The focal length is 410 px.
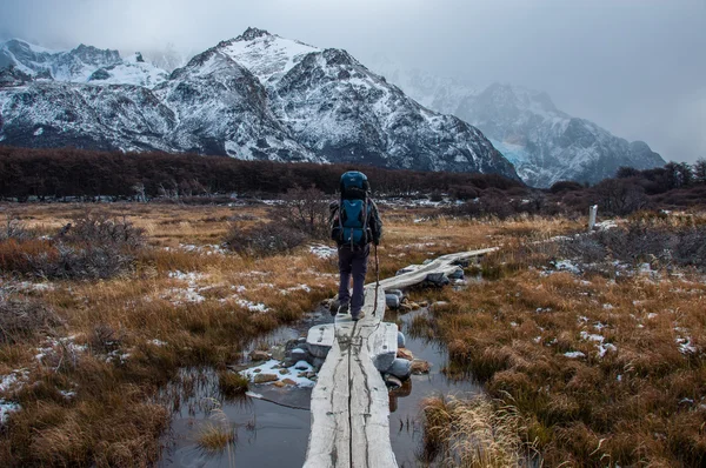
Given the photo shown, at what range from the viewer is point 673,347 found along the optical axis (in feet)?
18.7

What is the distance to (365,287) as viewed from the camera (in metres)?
10.2

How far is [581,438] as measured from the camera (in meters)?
4.19

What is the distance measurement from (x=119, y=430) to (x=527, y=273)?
35.5ft

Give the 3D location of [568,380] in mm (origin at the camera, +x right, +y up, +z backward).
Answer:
(2853, -1936, -5359)

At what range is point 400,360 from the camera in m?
6.00

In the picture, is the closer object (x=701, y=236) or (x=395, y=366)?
(x=395, y=366)

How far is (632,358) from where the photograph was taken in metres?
5.53

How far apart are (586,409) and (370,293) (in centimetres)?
524

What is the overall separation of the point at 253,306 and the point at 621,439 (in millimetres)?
6584

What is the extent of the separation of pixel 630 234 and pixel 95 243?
57.5ft

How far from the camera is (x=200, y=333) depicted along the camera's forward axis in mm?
7125

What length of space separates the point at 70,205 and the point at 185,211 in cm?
2542

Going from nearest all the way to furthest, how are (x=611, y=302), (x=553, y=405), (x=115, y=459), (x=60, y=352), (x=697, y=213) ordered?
(x=115, y=459) → (x=553, y=405) → (x=60, y=352) → (x=611, y=302) → (x=697, y=213)

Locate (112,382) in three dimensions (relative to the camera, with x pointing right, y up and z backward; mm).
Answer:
(-3120, -1930, -5258)

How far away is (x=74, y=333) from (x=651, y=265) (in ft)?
47.8

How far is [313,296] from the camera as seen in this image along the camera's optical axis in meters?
9.79

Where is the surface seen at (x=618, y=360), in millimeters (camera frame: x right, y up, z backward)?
(3634, -1733, -5555)

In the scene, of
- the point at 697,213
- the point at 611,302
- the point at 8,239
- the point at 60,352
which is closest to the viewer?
the point at 60,352

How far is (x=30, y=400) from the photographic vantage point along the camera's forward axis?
476 cm

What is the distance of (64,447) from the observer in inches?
157

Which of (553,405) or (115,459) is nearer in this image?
(115,459)
